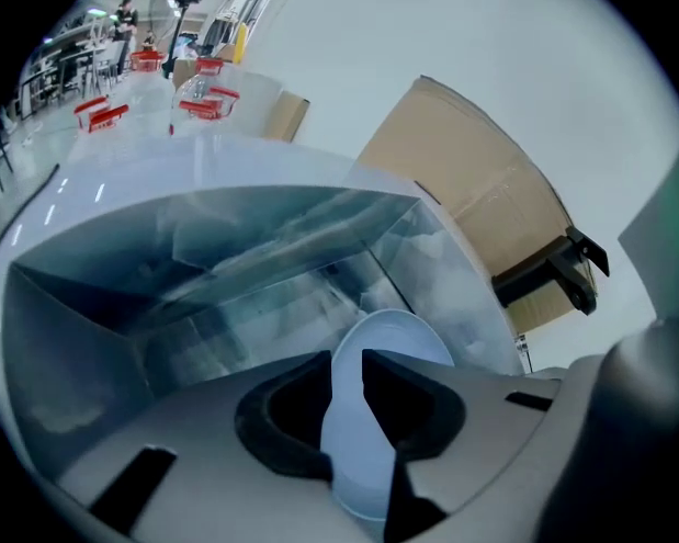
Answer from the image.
- Could you estimate how far the plate at (406, 334) is from the camera? A rough figure will do.
- Roughly 22 cm
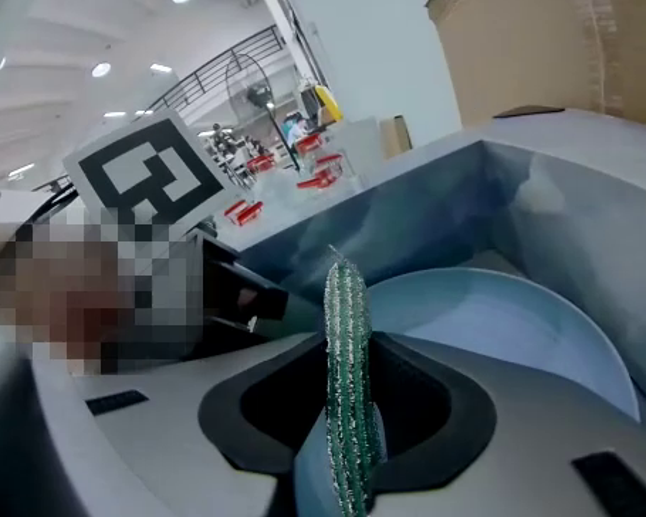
- Could you estimate how far the scrubber at (348, 387) is from the camera? A rough figure will do.
- Roughly 9 cm
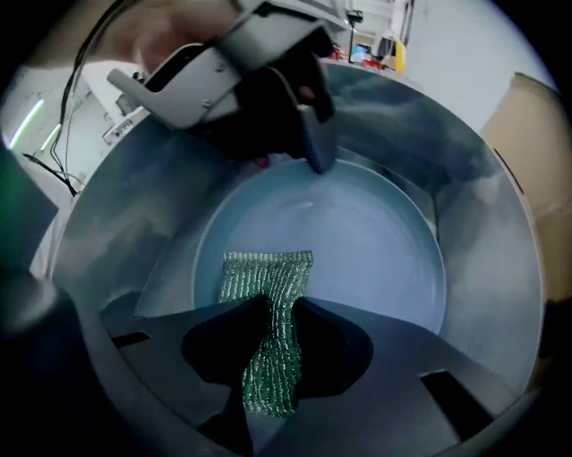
- Could you estimate how far the plate at (356, 240) is from the camera? A rough figure will do.
- Roughly 14 cm
